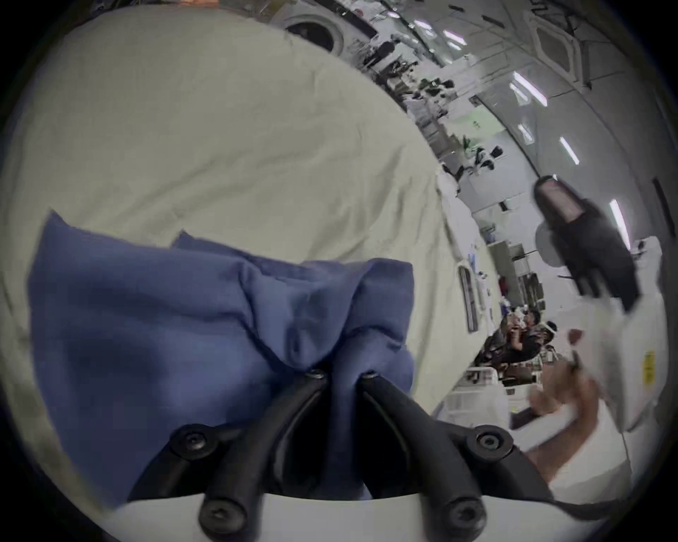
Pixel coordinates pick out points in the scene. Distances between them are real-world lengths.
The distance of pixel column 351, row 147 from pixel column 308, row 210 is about 15.9cm.
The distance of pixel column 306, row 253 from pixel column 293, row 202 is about 4.6cm.
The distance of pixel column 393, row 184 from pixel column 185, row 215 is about 29.6cm.
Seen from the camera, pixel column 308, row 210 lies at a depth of 16.8cm.
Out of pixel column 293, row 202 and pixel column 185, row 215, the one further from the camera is pixel column 293, row 202.
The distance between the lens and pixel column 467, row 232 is 54.3cm.
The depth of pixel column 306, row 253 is 15.5cm.
